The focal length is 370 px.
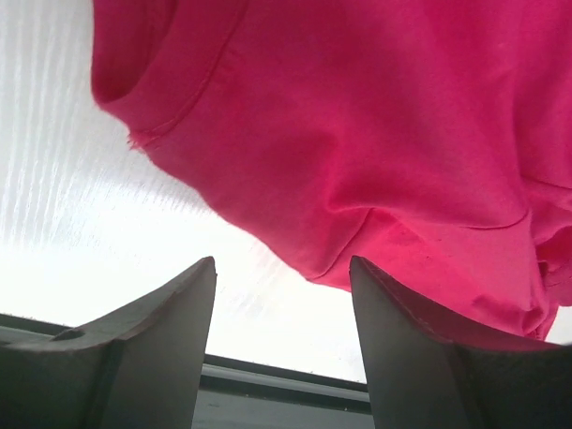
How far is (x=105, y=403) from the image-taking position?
6.0 cm

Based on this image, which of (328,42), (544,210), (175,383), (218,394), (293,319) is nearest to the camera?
(175,383)

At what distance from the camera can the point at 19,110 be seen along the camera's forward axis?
5.00 inches

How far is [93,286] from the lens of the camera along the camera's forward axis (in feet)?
0.598

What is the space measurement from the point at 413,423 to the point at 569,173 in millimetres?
142

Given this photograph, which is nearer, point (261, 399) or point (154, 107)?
point (154, 107)

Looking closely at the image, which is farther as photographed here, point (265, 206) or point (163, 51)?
point (265, 206)

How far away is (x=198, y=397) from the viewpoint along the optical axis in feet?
0.842

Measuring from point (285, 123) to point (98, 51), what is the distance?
0.063m

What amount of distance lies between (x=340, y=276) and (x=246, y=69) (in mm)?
112

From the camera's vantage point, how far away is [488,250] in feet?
0.529

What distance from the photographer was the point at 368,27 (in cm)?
11.5

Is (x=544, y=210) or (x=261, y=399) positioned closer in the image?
(x=544, y=210)

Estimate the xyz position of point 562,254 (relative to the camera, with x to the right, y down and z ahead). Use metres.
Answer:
(0.150, 0.022, 0.197)

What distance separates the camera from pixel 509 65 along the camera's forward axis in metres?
0.139

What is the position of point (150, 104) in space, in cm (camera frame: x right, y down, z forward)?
(-4.2, -3.4, 11.2)

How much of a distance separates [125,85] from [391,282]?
103 millimetres

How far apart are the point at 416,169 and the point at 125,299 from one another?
158 millimetres

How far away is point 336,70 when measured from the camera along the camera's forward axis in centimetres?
12.4

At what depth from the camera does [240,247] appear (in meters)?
0.182

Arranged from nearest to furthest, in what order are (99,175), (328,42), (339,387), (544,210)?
1. (328,42)
2. (99,175)
3. (544,210)
4. (339,387)

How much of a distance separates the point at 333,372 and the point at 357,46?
0.755 feet

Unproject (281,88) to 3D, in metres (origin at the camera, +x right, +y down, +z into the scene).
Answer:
(-0.001, -0.042, 0.124)
